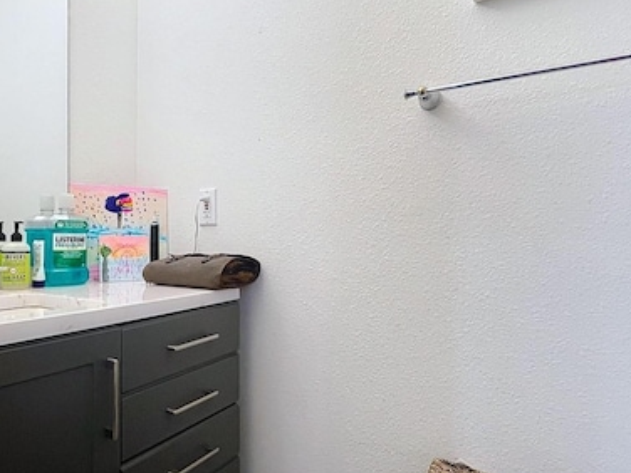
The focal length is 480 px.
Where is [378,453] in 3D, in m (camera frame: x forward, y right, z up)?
(1.23, 0.15, -0.54)

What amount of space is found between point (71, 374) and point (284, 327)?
0.62 m

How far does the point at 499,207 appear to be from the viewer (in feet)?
3.55

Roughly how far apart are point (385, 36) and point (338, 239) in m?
0.52

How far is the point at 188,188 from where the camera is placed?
5.04 feet

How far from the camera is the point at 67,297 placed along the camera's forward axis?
1.11 meters

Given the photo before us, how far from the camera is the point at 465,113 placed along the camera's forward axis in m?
1.11

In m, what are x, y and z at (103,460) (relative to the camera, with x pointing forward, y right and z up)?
(0.91, -0.42, -0.44)

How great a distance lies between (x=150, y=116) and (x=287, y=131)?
23.3 inches

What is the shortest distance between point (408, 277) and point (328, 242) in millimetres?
232

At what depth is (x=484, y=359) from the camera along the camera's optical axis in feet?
3.63

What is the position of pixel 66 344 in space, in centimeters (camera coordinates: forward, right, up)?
(84, -46, -20)

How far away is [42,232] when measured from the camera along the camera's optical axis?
128cm

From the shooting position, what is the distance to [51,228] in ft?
4.22

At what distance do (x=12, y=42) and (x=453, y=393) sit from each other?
1519 mm

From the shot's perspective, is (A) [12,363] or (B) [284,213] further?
(B) [284,213]

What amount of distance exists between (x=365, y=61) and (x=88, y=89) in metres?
0.92

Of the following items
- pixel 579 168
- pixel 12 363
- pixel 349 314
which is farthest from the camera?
pixel 349 314

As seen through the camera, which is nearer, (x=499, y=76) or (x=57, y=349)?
(x=57, y=349)

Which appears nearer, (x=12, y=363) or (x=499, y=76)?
(x=12, y=363)

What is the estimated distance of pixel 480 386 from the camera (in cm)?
111

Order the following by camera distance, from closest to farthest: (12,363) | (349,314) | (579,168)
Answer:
1. (12,363)
2. (579,168)
3. (349,314)

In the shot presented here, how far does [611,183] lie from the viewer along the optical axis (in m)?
0.98
